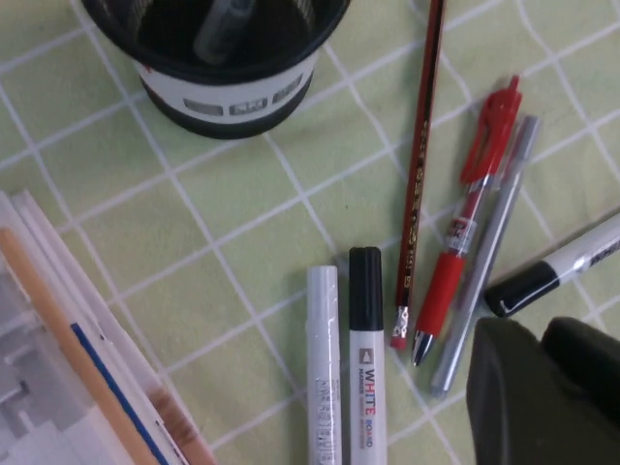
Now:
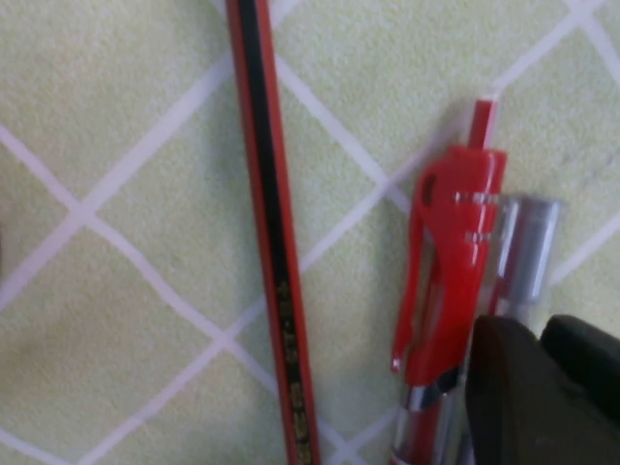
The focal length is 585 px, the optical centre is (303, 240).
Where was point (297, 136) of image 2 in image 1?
[442, 74]
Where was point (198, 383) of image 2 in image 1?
[373, 165]
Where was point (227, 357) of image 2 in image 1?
[388, 158]
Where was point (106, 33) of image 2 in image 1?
[383, 17]
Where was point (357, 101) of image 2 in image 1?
[468, 68]
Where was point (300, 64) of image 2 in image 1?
[450, 48]
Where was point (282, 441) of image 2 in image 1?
[401, 205]
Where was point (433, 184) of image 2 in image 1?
[491, 105]
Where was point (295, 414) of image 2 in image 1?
[416, 183]
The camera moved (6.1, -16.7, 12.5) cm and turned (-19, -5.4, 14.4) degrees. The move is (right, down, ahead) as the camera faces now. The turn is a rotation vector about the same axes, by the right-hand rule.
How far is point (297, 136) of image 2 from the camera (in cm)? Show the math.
Match in image 1: (442, 74)
Lens distortion: small
With the camera's turn undone = (442, 74) rotated by (19, 5.4, -14.4) degrees = (450, -221)
Shift in y = -221 - 136 = -357 px
Pixels from centre = -221 - 240 = -461 px
Depth = (focal length * move down - pixels from centre * move ahead) / shift = (585 * (-16.7) - (-461) * 12.5) / (-357) = (-9769.5 - (-5762.5)) / (-357) = -4007 / (-357) = 11.2 cm
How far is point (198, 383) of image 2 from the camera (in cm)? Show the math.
Match in image 1: (373, 165)
Lens distortion: small
With the camera's turn undone = (373, 165) rotated by (19, 5.4, -14.4) degrees = (391, -76)
Shift in y = -76 - 383 = -459 px
Pixels from centre = -76 - 240 = -316 px
Depth = (focal length * move down - pixels from centre * move ahead) / shift = (585 * (-16.7) - (-316) * 12.5) / (-459) = (-9769.5 - (-3950)) / (-459) = -5819.5 / (-459) = 12.7 cm
